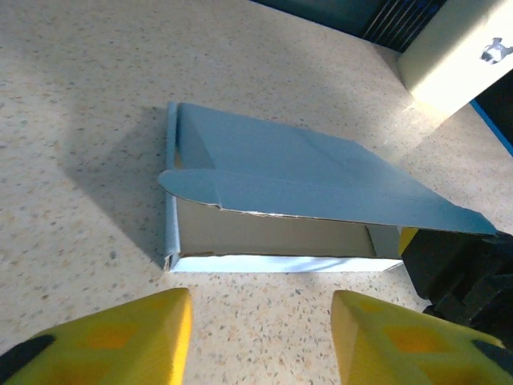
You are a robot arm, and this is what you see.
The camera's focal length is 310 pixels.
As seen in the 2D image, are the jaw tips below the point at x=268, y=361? No.
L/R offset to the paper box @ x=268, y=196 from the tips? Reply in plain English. The off-center distance of the paper box @ x=268, y=196 from the gripper centerline is 0.3cm right.
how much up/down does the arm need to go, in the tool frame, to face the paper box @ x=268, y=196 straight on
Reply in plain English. Seen from the wrist camera, the paper box @ x=268, y=196 sits off the gripper axis vertically, at 0.7cm up.
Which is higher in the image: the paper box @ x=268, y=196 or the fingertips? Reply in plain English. In the image, the paper box @ x=268, y=196 appears higher than the fingertips.
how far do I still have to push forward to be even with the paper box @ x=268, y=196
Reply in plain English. The gripper's remaining advance to be level with the paper box @ x=268, y=196 is 5.7cm.
